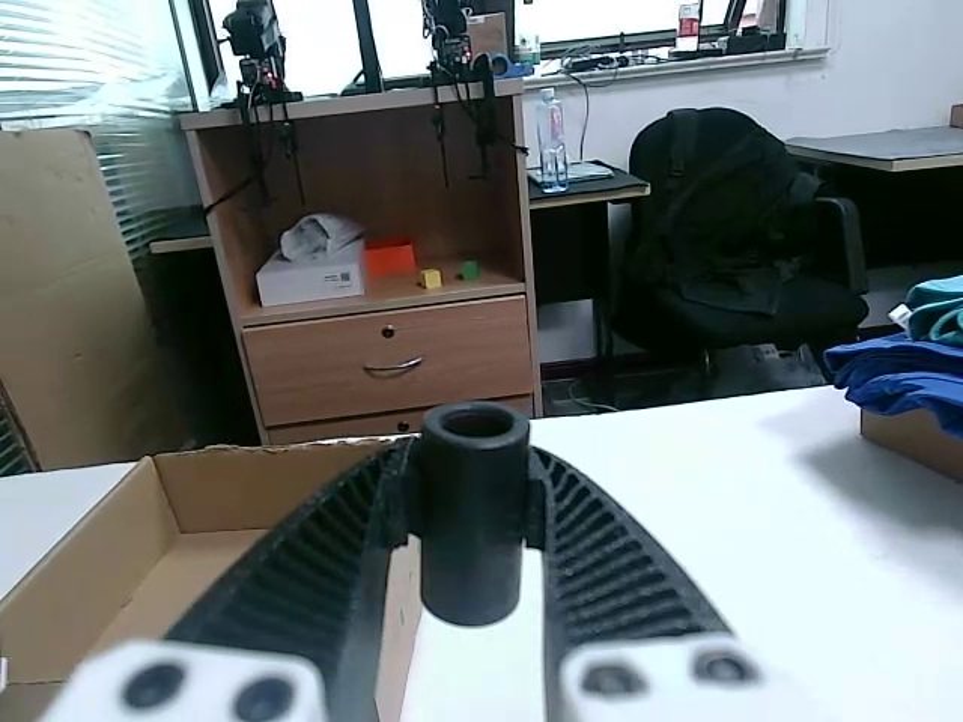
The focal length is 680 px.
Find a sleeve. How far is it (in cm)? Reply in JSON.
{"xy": [473, 507], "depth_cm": 12.3}
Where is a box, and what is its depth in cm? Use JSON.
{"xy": [134, 549], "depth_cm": 32.4}
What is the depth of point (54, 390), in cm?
87.7
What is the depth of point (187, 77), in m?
1.366
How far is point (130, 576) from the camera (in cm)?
31.8
